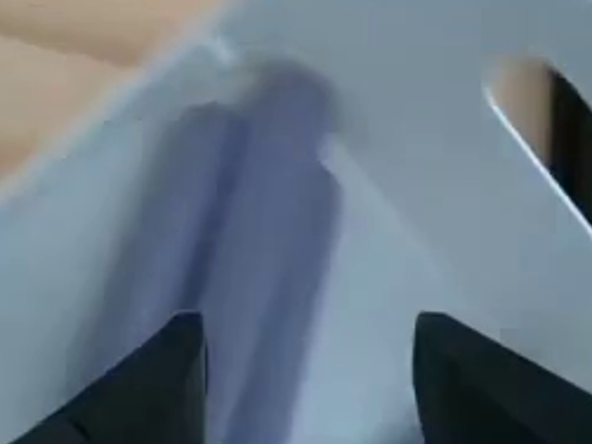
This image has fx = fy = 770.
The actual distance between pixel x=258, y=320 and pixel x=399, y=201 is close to five centimetres.
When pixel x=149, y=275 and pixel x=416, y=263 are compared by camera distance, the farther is pixel x=416, y=263.
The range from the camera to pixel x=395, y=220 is nineteen centimetres.
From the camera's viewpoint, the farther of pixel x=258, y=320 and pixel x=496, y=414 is pixel x=258, y=320.
